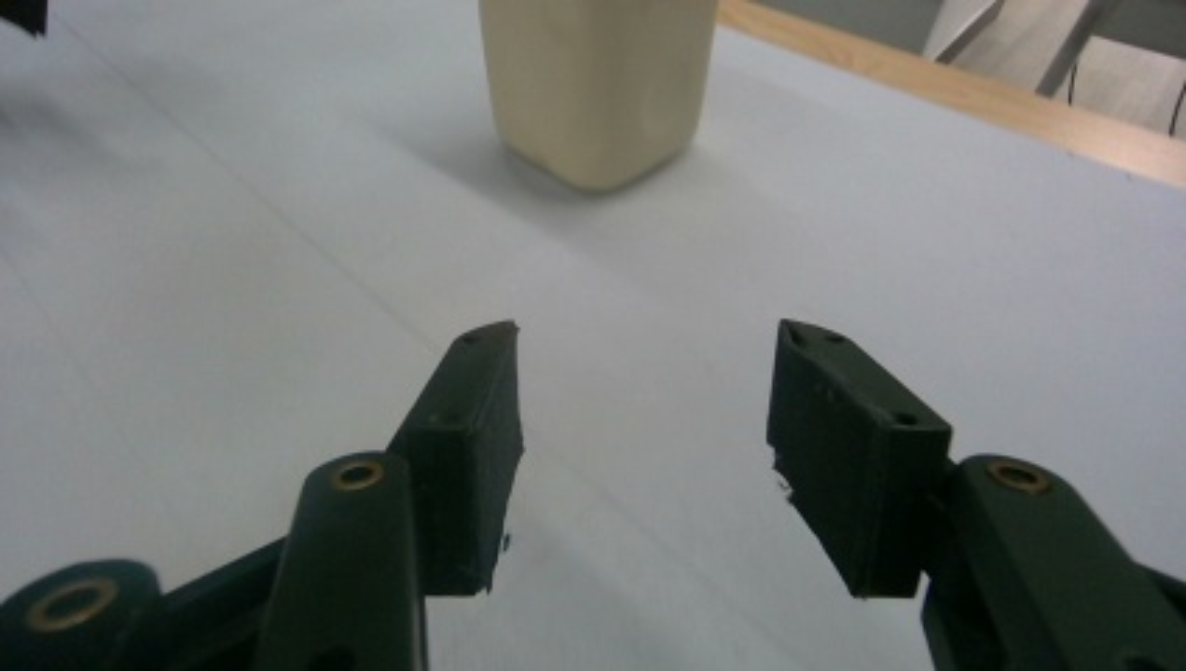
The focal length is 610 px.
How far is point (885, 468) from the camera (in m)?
0.073
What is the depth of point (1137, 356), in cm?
21.8
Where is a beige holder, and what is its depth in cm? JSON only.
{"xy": [594, 62], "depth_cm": 22.2}
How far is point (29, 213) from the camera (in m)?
0.269
